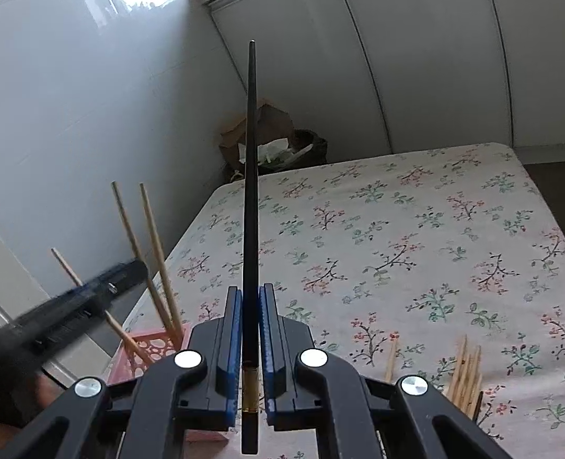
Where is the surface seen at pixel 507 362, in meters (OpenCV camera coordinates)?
(0.201, 0.117, 0.216)

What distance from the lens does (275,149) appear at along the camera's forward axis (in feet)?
2.374

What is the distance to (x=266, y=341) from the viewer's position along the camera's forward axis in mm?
87

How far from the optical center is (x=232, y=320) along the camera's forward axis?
0.095m

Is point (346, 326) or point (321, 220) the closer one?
point (346, 326)

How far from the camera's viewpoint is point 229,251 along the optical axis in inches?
19.06

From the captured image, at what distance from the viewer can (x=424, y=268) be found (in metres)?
0.333

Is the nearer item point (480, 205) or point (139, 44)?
point (480, 205)

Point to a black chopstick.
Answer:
(250, 185)

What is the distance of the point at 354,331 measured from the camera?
310 mm

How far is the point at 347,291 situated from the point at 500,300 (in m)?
0.173

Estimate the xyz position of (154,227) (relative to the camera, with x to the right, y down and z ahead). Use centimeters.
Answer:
(-10.5, -0.1, 25.1)

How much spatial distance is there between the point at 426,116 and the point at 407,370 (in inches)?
30.74

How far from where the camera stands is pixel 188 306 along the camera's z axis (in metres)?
0.419

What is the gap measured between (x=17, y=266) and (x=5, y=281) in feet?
0.085

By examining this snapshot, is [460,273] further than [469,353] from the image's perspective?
Yes

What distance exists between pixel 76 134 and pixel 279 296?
45.1cm

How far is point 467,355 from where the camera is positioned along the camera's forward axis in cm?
24.0
